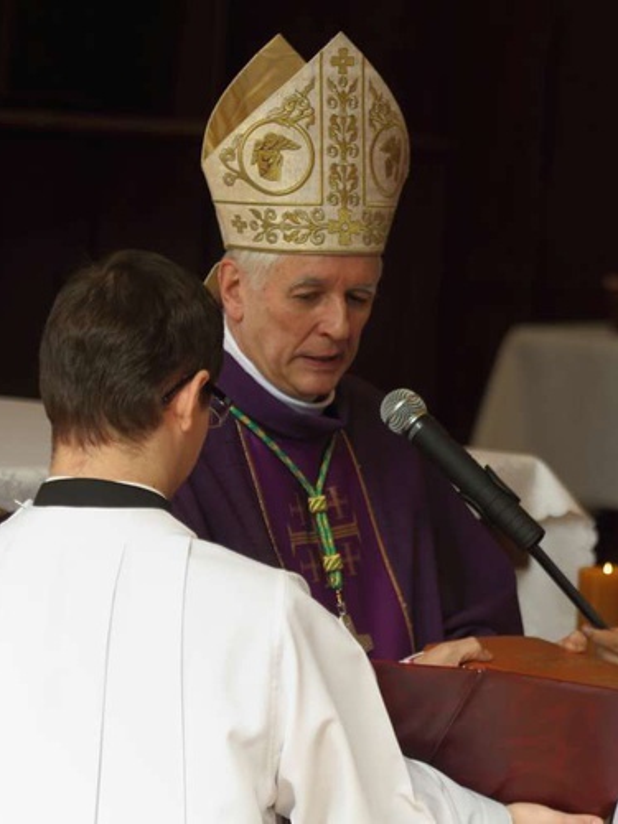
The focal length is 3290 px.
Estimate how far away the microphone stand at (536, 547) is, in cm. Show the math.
Endpoints: (480, 502), (598, 629)
True span ≈ 23.3 cm
Span in pixels = √((598 − 480)² + (629 − 502)²) = 173 px
Distance from the camera = focal length × true span / span in pixels = 3290 × 23.3 / 173 = 443.1 cm
